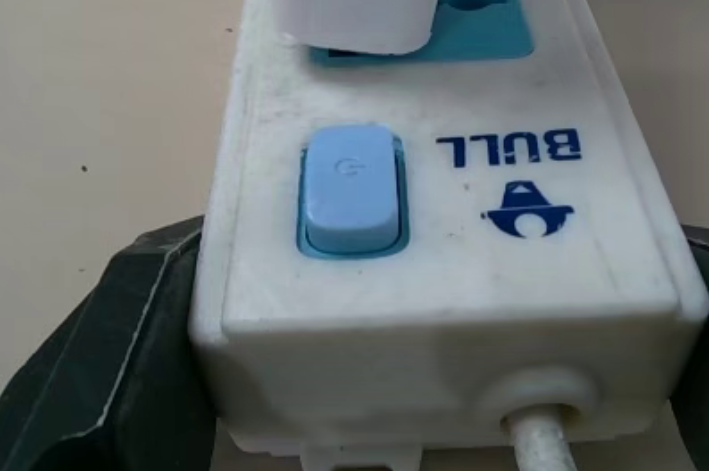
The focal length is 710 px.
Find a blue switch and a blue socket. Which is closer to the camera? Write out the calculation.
Blue switch: pixel (350, 191), depth ≈ 7.9 cm
Blue socket: pixel (475, 6), depth ≈ 11.3 cm
Comparison: 7.9 < 11.3
Closer to the camera: blue switch
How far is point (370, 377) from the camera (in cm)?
7.7
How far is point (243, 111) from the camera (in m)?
0.095
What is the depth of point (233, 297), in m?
0.073
